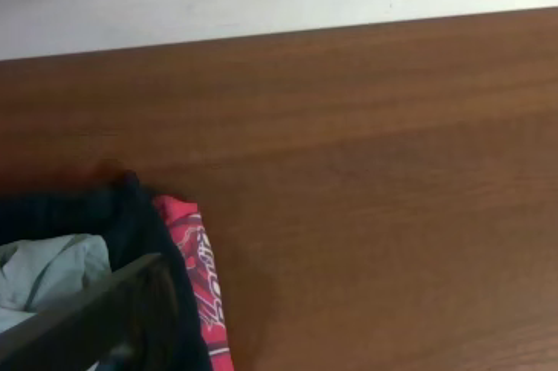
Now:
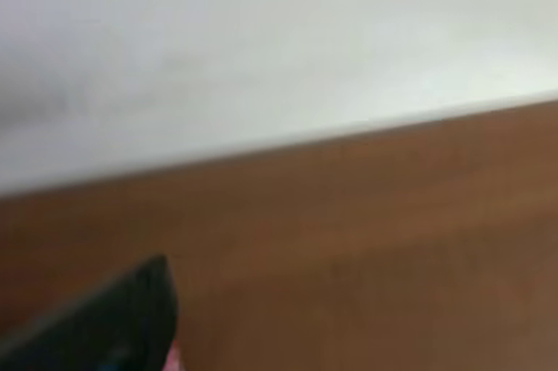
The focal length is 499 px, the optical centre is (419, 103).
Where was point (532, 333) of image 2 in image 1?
[525, 217]
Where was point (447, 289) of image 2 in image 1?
[448, 173]
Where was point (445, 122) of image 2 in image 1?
[457, 21]
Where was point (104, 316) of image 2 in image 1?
on the gripper
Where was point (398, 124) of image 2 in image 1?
[410, 19]
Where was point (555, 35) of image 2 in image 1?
out of view
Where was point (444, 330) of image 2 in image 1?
[443, 208]
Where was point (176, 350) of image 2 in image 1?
[198, 208]
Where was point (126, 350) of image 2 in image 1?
on the gripper
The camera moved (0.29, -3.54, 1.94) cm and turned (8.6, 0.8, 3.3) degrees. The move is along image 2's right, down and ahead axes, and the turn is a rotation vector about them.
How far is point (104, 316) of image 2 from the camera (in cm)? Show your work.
In image 1: it moves with the camera, so can't triangulate
Depth ≈ 7.4 cm
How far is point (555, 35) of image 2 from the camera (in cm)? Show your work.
In image 1: out of view, so can't triangulate
Depth ≈ 56.7 cm
